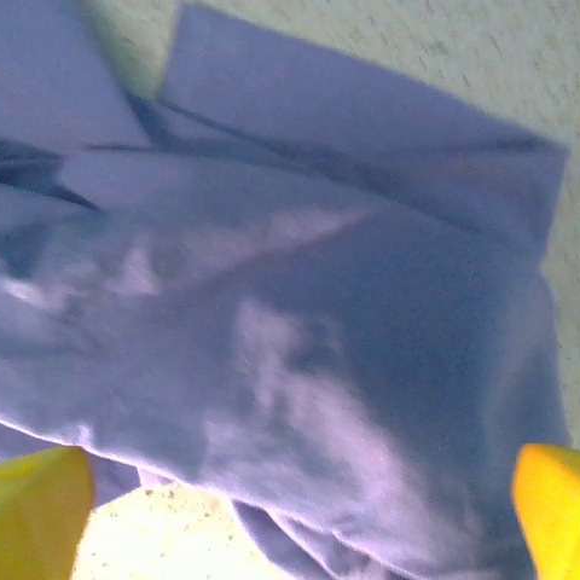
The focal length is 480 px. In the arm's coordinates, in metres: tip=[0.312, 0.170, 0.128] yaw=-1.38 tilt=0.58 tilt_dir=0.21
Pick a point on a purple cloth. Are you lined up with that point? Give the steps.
Purple cloth: at (257, 286)
Going straight down, the gripper lands at: (304, 421)
Error right in the image ≈ -0.016 m
Error up in the image ≈ 0.048 m
Image right, in the arm's axes = (cos(yaw), sin(yaw)) = (cos(-1.38), sin(-1.38)) = (0.190, -0.982)
Image up, in the arm's axes = (-sin(yaw), cos(yaw)) = (0.982, 0.190)
Move = error right · image right + error up · image up = -0.016 · (0.190, -0.982) + 0.048 · (0.982, 0.190) = (0.044, 0.025) m
Goal = tip + move = (0.312, 0.170) + (0.044, 0.025) = (0.356, 0.195) m
Distance to move = √(0.044² + 0.025²) = 0.051 m
Lined up (within 0.02 m)? 0.051 ≥ 0.02, so no
